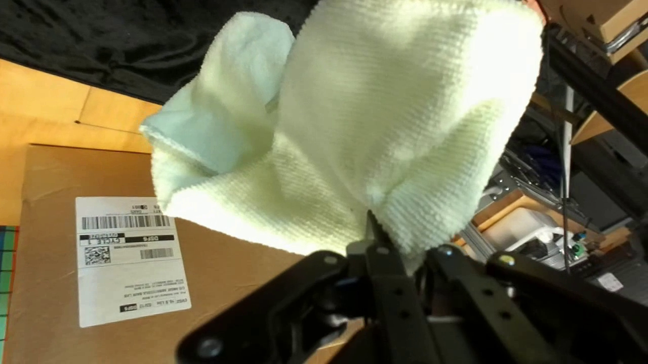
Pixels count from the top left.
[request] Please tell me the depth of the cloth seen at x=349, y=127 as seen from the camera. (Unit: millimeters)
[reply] The distance from the camera to the cloth seen at x=349, y=127 is 154 millimeters.
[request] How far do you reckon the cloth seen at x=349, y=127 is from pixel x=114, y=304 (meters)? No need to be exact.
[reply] Between the cloth seen at x=349, y=127 and pixel x=114, y=304, the distance is 0.33 meters.
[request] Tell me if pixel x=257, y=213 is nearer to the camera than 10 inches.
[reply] Yes.
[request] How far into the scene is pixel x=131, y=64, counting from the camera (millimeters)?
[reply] Pixel x=131, y=64 appears at a camera distance of 409 millimeters.
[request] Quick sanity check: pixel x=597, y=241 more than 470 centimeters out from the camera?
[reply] No.
